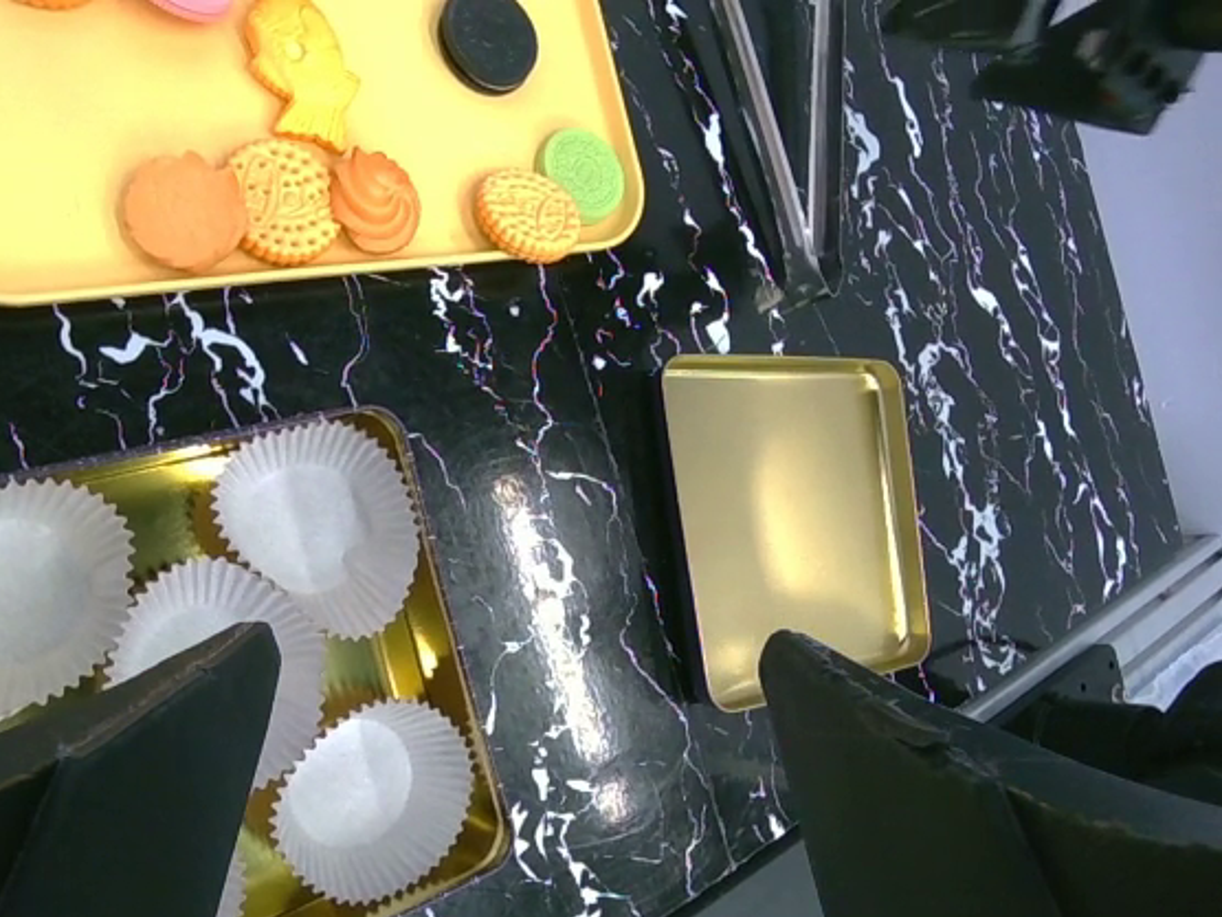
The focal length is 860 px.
**Question:** Which direction, right or left, would a robot push the black cookie near <486, 34> to get it to the orange cookie near <286, 181>?
**Answer:** left

**Question:** The gold tin near <787, 449> is the goal; which way does the tray near <3, 119> move relative to the camera: farther or closer?
**Answer:** farther

**Question:** In image coordinates, is the orange cookie near <286, 181> located right or left of the gold tin near <787, 449>?
**Answer:** left

**Question:** Is the orange cookie near <286, 181> too wide to fit between gripper fingers that open to 0.06 metres?
**Answer:** no

**Question:** To bring the tray near <3, 119> to the black cookie near <486, 34>, is the motion to the right or to the left in the image?
**Answer:** right

